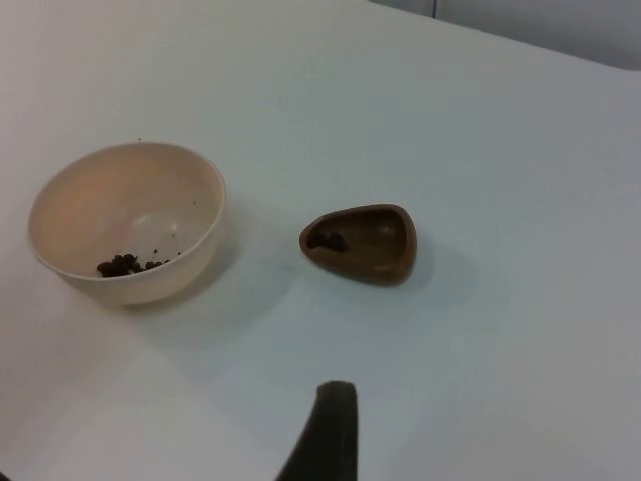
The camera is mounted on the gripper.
From the image, the width of the bowl near <128, 219> is estimated at 14 cm.
